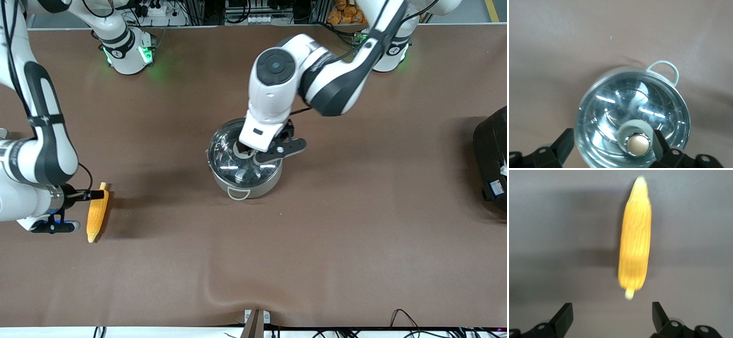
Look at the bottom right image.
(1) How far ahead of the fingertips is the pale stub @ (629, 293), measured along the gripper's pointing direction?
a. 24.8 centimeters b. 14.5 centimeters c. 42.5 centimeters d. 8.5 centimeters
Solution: d.
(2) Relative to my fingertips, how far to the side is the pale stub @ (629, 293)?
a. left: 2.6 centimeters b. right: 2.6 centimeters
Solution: b.
